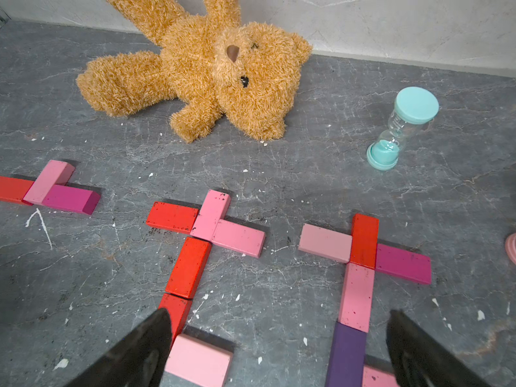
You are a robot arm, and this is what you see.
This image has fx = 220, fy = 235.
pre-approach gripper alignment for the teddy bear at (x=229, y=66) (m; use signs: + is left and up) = [0.066, 0.099]
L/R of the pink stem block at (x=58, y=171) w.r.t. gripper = left
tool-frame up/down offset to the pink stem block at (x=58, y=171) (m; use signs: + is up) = -0.021
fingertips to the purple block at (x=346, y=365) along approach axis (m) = 0.058
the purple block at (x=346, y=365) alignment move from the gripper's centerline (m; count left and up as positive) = [-0.062, -0.145]
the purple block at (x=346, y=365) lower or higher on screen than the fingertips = lower
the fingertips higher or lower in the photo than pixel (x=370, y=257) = lower
